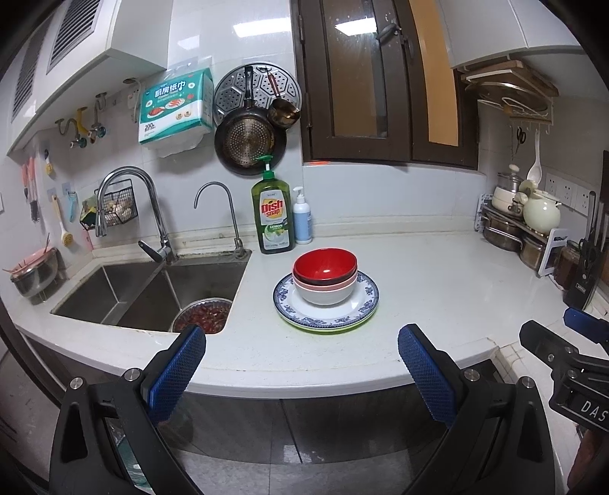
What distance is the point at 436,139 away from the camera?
0.704 meters

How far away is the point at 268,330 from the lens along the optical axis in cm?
41.8

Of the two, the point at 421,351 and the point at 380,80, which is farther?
the point at 380,80

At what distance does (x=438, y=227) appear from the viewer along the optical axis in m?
0.775

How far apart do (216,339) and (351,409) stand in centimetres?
28.4

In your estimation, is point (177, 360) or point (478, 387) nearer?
point (478, 387)

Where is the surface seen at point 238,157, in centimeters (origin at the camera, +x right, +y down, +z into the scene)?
(-18.7, -30.0, 63.1)

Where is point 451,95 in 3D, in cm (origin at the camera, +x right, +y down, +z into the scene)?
(59.4, -64.8, 61.1)

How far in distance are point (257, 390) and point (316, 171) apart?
0.628m

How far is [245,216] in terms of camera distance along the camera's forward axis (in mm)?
767

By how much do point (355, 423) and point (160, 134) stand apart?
88.9 cm

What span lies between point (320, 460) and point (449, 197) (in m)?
1.071

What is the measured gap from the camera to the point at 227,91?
56.5cm

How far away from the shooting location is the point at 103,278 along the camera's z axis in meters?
0.763

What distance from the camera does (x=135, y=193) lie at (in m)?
0.709

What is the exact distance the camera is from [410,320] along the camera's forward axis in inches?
16.07

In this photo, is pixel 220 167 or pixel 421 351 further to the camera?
pixel 220 167

